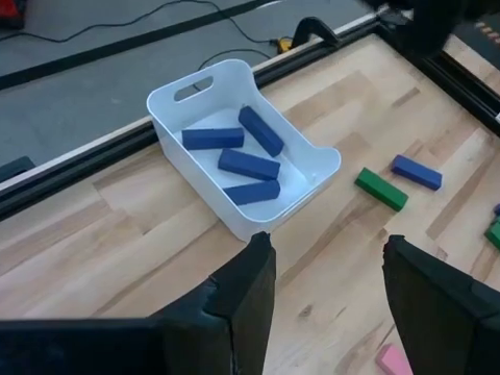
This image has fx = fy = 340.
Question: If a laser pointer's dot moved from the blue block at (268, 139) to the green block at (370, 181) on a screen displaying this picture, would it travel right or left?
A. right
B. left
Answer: A

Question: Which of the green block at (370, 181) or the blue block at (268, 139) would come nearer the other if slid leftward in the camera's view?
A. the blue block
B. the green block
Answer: B

